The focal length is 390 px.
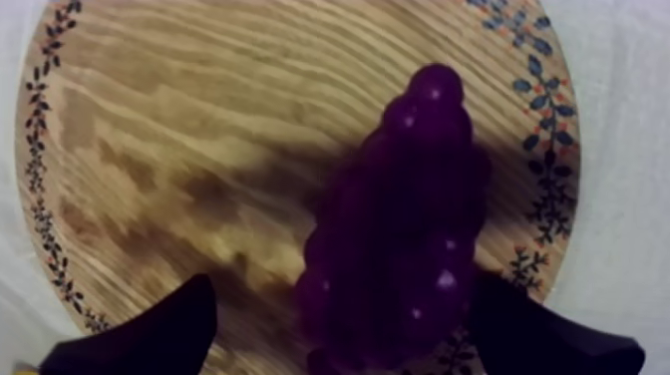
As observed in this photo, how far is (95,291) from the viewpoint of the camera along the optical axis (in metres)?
0.222

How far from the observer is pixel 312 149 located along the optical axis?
0.569 ft

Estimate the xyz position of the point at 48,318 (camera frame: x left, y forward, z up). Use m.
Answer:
(0.248, 0.252, -0.111)

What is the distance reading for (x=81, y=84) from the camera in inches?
7.34

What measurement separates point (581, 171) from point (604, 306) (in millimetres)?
81

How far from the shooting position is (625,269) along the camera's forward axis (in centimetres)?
16.1

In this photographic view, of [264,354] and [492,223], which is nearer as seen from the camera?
[492,223]

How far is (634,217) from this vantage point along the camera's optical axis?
154 millimetres

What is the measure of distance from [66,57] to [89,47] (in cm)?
2.2

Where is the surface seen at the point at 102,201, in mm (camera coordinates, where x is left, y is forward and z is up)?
(140, 203, -7)

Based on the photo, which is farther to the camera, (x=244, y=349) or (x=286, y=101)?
(x=244, y=349)

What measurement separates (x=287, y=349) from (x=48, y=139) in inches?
7.99

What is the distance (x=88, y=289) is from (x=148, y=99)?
14.4cm

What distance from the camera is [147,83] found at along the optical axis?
0.589ft

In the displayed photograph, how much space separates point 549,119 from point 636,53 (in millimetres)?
64

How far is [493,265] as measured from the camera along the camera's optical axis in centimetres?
16.7

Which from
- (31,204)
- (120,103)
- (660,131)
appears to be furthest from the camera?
(31,204)

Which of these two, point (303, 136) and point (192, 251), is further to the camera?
point (192, 251)

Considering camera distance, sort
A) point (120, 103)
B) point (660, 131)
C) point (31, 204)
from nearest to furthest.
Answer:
point (660, 131)
point (120, 103)
point (31, 204)

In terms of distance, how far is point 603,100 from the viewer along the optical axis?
0.144 meters

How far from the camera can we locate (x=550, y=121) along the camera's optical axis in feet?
0.483

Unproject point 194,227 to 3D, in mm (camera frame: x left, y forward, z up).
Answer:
(74, 195, -20)

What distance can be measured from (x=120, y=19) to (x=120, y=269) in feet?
0.494
